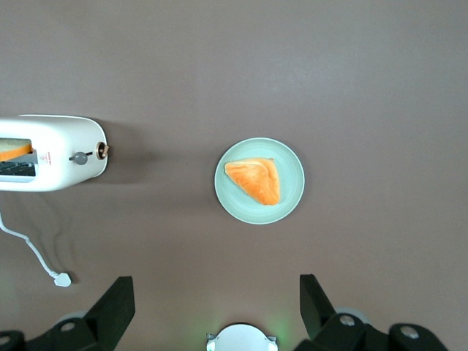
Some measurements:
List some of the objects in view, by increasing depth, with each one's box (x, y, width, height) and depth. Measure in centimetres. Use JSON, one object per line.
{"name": "orange bread slice", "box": [0, 138, 33, 24], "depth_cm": 47.7}
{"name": "white toaster", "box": [0, 115, 108, 77], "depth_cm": 50.1}
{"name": "orange bread slice", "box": [224, 158, 56, 47], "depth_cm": 60.2}
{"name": "light green plate", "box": [214, 137, 91, 87], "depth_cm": 65.0}

